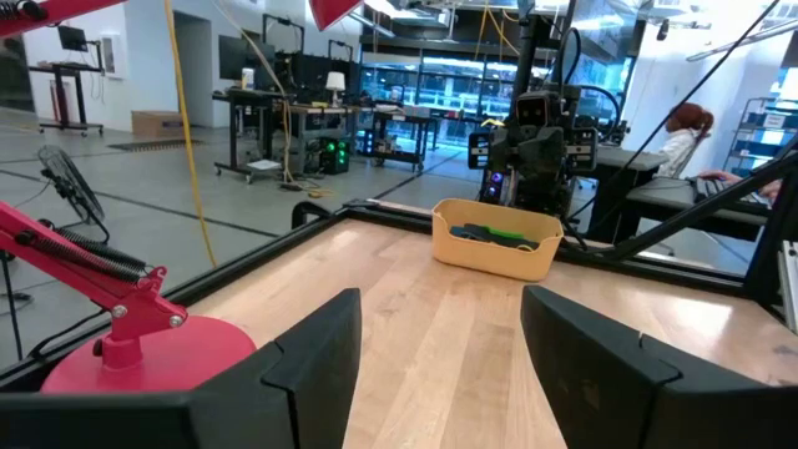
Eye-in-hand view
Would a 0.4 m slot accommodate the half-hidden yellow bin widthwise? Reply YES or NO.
YES
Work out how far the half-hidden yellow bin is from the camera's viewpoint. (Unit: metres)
0.604 m
